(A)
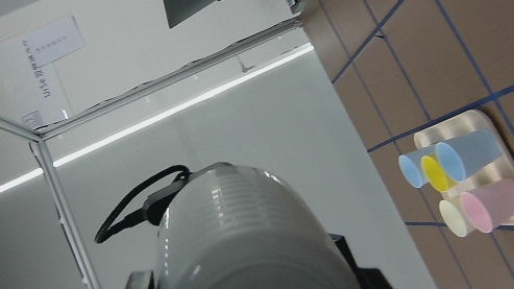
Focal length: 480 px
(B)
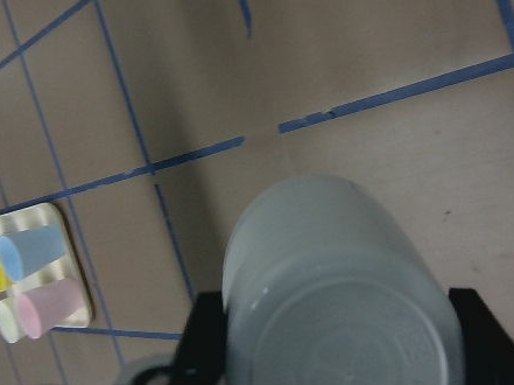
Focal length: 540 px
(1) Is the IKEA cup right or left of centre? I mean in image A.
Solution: right
